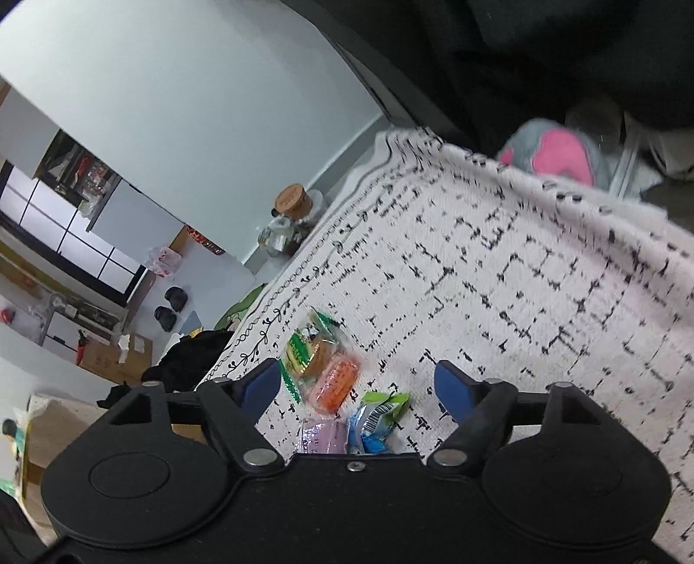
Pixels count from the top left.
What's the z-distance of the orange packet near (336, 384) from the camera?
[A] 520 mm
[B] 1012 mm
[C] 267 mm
C
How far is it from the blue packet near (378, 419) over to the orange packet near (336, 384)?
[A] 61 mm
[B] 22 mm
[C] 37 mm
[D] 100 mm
A
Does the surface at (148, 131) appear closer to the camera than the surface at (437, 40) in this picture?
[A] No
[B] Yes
A
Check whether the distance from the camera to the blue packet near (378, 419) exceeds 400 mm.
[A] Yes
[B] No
B
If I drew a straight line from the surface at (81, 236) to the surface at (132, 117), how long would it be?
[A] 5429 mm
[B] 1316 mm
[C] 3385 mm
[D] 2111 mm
D
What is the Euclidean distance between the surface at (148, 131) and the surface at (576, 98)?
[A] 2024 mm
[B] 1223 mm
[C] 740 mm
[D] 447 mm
B
